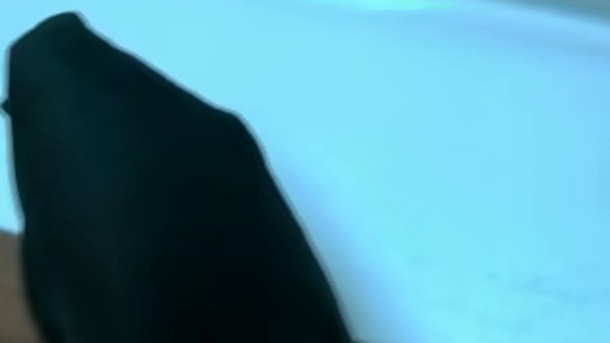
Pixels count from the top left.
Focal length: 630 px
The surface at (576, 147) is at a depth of 46.6 centimetres.
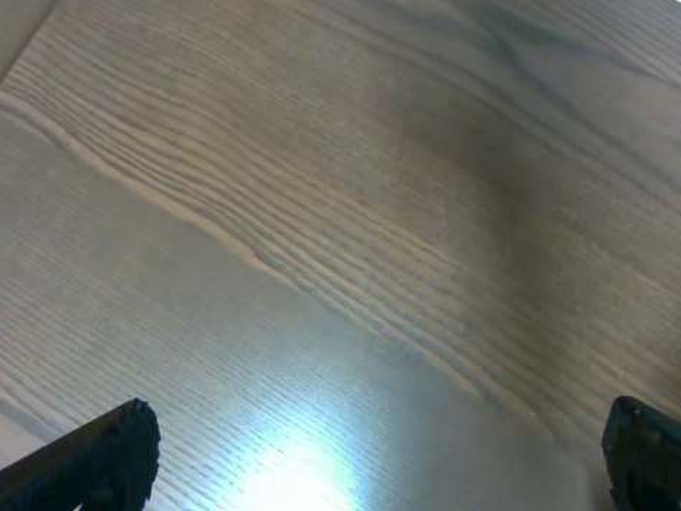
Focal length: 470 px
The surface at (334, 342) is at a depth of 35.3 centimetres.
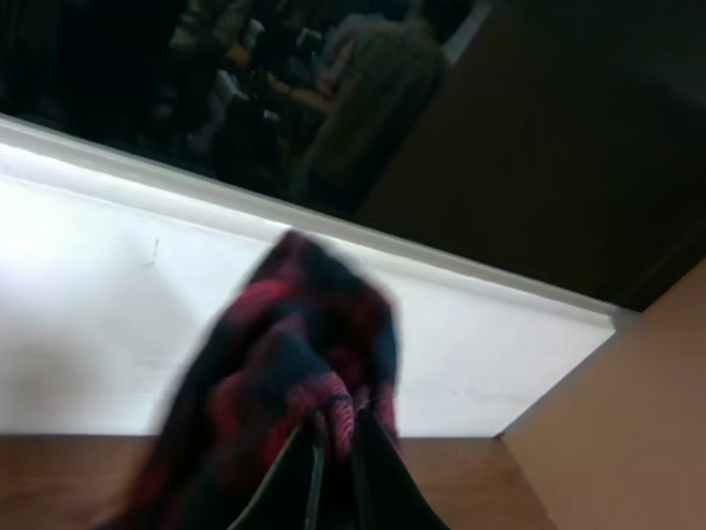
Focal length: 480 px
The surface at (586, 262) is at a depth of 86.0 centimetres.
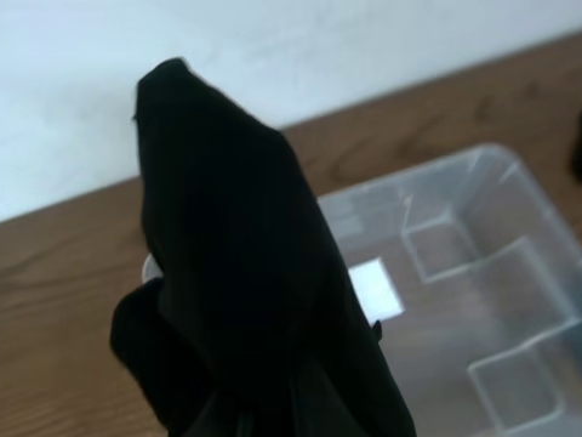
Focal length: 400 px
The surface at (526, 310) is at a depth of 43.1 centimetres.
